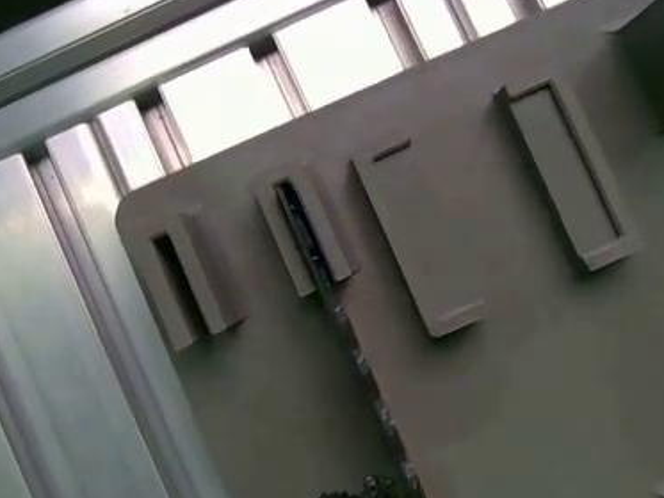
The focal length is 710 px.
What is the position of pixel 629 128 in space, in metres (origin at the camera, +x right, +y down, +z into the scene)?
(0.088, -0.036, 0.210)

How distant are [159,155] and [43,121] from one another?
3.8 centimetres

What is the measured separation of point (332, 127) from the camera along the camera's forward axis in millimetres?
211

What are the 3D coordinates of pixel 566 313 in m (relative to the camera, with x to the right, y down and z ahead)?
(0.069, 0.019, 0.210)

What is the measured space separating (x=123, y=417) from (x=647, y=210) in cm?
16.9

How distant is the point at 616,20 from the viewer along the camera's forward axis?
0.694 feet

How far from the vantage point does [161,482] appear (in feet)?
0.70

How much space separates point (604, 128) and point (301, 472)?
135 mm

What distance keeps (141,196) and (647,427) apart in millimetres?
164

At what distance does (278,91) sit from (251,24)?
2.3cm

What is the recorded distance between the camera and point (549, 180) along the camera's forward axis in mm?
201

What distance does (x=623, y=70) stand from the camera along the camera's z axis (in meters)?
0.21

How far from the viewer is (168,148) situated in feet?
0.72

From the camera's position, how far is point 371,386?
0.20 metres

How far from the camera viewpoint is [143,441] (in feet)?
0.70

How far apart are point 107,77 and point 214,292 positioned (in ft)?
0.27

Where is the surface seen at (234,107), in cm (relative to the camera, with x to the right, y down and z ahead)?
(-3.0, -4.4, 21.7)

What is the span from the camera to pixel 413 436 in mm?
210

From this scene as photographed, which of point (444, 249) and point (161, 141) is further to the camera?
point (161, 141)
